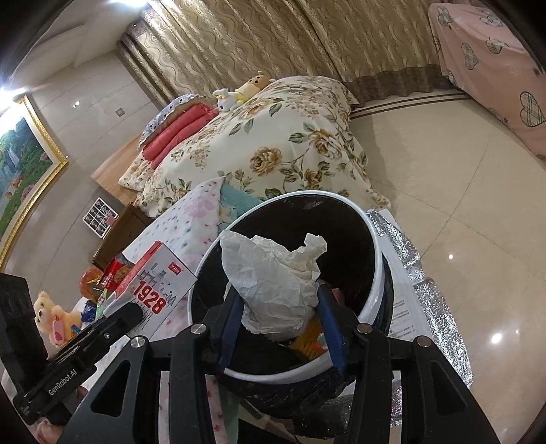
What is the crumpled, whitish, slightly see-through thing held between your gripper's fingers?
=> It looks like a crumpled piece of thin white plastic or paper.
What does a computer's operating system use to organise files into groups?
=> Folders, also called directories
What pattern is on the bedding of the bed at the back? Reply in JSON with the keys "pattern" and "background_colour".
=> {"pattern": "floral, with flowers and leaves", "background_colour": "cream"}
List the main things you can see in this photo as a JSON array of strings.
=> ["black gripper fingers", "crumpled white wrapper", "round bin with a black liner", "bed with bedding", "pillows", "stuffed toys", "curtains", "framed picture", "red and white box", "tiled floor"]
Please identify which of the point at (141, 179) and the crumpled white paper wrapper seen at (276, 283) is nearest the camera.
=> the crumpled white paper wrapper seen at (276, 283)
